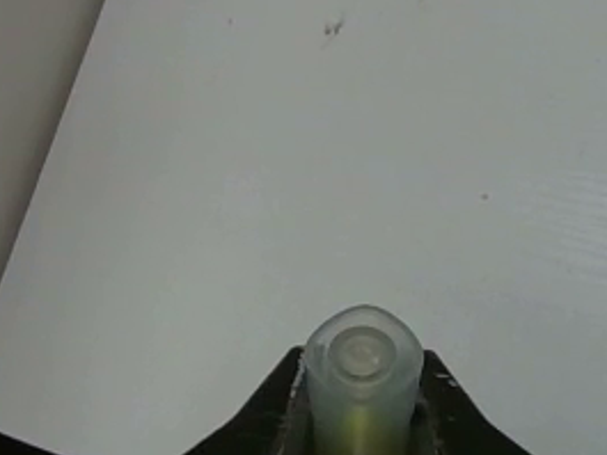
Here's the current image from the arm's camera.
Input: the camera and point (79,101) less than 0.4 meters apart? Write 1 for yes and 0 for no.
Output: 0
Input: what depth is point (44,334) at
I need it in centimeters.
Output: 63.1 centimeters
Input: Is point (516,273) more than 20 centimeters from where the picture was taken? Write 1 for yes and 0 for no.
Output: 1
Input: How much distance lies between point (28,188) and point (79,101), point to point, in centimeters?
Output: 8.1 centimeters
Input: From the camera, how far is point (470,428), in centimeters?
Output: 10.3 centimeters
